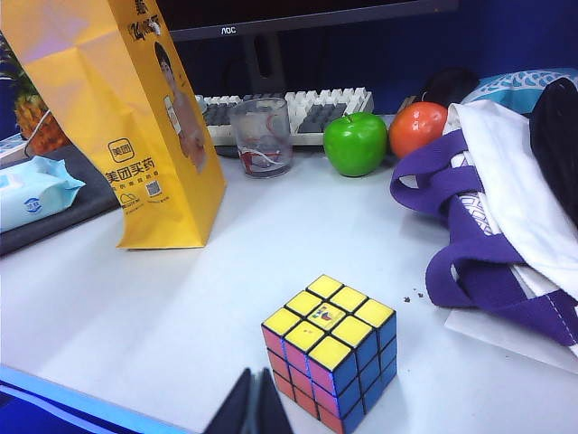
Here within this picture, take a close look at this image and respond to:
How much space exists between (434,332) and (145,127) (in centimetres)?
29.4

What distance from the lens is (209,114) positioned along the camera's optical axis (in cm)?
70.5

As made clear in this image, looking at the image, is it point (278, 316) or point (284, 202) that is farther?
point (284, 202)

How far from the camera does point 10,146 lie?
0.760m

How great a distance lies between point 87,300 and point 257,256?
6.43 inches

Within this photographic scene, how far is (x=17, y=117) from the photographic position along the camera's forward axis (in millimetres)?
714

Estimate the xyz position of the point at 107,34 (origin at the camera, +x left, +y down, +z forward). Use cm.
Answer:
(14.9, -14.4, 32.8)

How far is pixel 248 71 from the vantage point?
723mm

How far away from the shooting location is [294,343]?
0.753ft

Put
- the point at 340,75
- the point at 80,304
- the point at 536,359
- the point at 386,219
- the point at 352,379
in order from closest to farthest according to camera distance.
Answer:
the point at 352,379 → the point at 536,359 → the point at 80,304 → the point at 386,219 → the point at 340,75

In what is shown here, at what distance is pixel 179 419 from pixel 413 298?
0.624ft

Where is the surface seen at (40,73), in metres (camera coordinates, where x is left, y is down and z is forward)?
(0.210, -0.118, 0.341)

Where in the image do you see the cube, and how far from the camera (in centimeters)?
(330, 351), 22.0 centimeters

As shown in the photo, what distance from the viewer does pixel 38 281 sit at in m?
0.426

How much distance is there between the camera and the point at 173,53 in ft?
1.450

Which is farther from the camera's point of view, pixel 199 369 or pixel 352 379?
pixel 199 369

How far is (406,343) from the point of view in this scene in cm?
29.0

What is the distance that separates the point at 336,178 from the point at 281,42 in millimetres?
322
